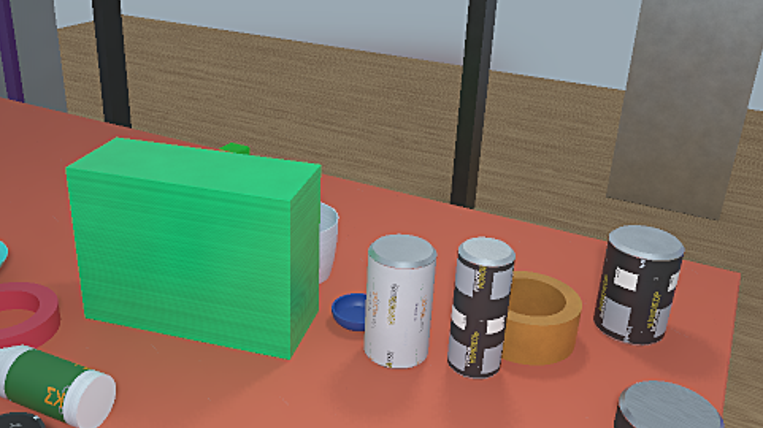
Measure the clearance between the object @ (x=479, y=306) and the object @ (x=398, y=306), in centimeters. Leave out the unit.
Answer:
2.0
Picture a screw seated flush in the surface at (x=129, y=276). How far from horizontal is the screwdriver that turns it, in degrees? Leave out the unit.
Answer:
0
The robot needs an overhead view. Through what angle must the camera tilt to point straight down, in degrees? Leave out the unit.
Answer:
65
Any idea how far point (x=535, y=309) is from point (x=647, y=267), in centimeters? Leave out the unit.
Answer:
13.4
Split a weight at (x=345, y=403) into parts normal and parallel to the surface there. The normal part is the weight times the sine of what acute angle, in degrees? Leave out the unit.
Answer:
90
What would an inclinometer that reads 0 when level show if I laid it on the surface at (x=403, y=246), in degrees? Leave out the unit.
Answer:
0
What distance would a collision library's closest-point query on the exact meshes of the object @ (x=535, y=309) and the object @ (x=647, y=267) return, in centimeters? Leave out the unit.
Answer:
2.9
